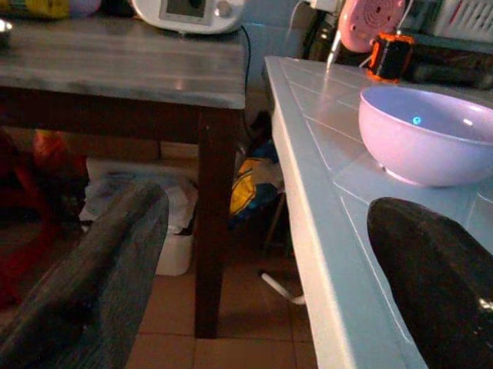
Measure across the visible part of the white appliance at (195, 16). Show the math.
Physical size ≈ 23.1 cm
Opposite edges: (141, 16), (240, 16)
Size in pixels = 240 - 141 = 99 px
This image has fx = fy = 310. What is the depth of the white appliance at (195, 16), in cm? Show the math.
Depth = focal length * physical size / size in pixels = 310 * 23.1 / 99 = 72.3 cm
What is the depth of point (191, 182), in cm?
100.2
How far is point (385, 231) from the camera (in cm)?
9.2
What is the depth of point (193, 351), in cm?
83.4
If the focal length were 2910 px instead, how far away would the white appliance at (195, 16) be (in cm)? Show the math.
Depth = focal length * physical size / size in pixels = 2910 * 23.1 / 99 = 679.0 cm
